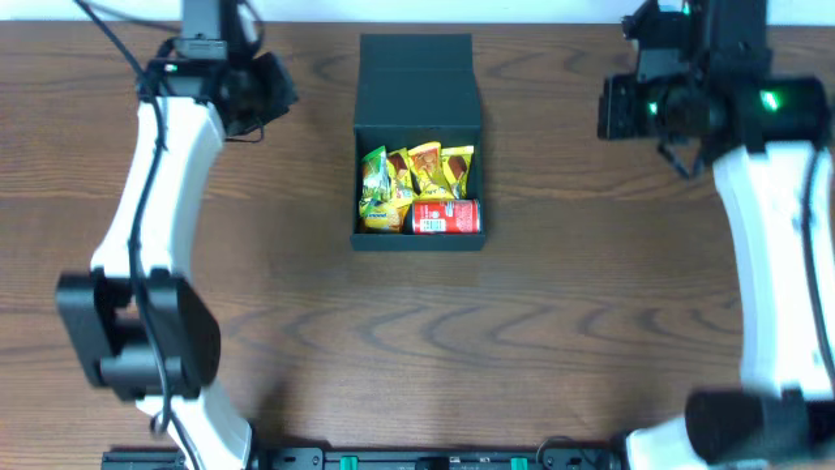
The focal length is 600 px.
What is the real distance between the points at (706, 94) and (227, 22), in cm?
46.8
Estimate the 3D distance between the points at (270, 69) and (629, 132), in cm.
42.1
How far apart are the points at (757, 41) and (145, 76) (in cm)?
53.3
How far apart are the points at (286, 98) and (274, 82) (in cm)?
2.4
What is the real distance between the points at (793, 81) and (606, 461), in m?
0.473
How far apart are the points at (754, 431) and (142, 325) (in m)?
0.465
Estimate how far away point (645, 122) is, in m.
0.589
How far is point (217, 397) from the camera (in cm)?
60.1
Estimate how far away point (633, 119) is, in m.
0.605
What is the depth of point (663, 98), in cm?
56.3
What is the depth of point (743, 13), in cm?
47.8
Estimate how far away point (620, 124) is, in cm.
60.8
